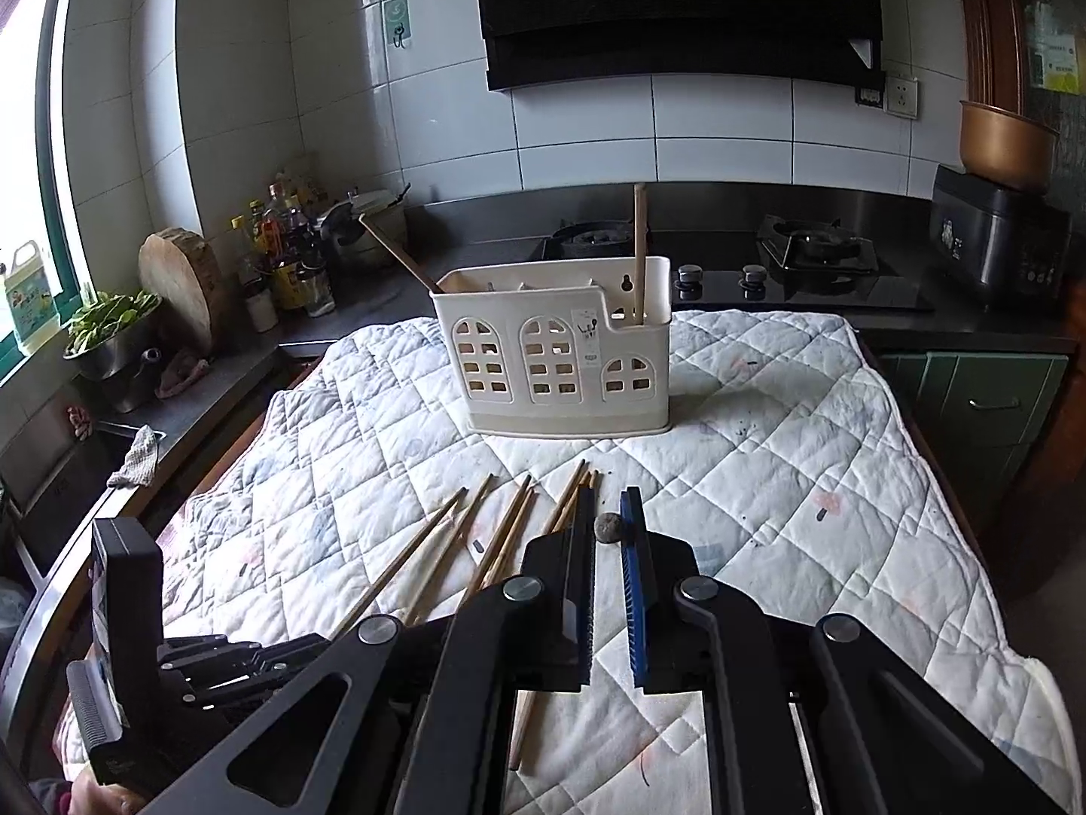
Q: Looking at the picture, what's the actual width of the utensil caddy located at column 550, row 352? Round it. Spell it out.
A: Nineteen centimetres.
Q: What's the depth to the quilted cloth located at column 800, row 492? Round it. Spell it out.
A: Thirty-four centimetres.
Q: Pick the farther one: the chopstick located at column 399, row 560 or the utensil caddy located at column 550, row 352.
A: The utensil caddy.
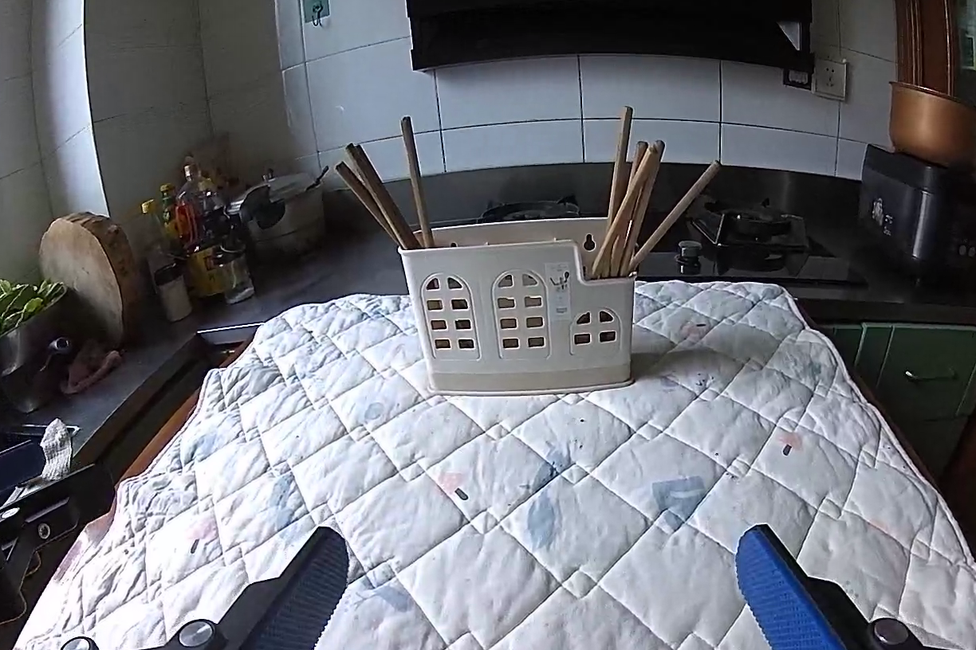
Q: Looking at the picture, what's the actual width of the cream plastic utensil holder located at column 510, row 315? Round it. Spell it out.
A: Nineteen centimetres.
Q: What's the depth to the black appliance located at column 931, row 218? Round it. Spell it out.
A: Sixty-three centimetres.
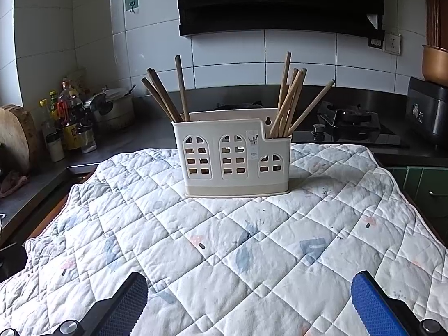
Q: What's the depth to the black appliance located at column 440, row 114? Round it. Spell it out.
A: Sixty-seven centimetres.
